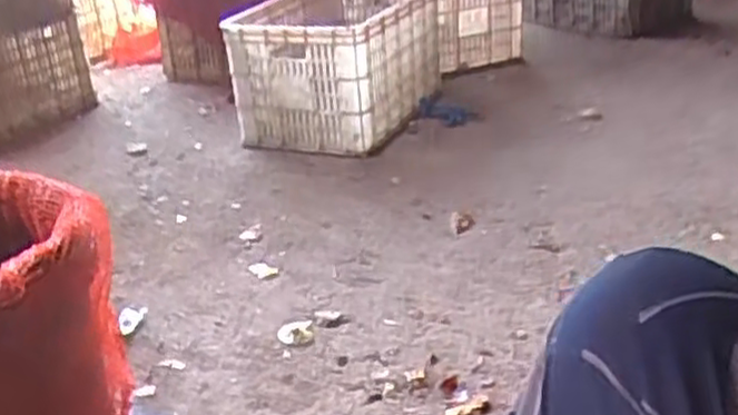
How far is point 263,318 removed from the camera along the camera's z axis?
121.8 cm

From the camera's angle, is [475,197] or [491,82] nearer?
[475,197]

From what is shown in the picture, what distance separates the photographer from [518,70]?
7.201 feet

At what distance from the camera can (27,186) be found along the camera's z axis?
32.28 inches

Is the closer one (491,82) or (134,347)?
(134,347)

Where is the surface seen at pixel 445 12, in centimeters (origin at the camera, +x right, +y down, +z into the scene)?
(18.8, -47.8, 205.7)

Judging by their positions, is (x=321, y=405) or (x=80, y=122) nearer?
(x=321, y=405)

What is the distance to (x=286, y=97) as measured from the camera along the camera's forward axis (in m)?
1.709

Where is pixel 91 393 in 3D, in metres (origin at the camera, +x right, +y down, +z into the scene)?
(-0.266, 0.178, 0.803)

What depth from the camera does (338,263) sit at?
1.342m

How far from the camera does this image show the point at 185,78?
222.3 centimetres

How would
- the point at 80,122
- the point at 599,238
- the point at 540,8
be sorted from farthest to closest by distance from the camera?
the point at 540,8 → the point at 80,122 → the point at 599,238

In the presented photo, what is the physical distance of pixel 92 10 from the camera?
7.367 ft

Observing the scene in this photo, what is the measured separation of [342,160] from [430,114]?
322mm

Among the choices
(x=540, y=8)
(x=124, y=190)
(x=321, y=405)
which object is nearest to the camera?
(x=321, y=405)

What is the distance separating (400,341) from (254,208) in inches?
19.61

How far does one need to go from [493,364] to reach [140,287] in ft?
1.839

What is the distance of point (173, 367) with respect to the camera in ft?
3.722

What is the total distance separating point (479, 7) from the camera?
2.244 meters

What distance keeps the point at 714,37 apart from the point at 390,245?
5.143 ft

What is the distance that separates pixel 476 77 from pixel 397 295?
100.7 centimetres

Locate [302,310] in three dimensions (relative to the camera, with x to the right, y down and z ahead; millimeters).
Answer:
(-98, 151, 1233)

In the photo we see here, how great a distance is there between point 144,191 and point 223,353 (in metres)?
0.561
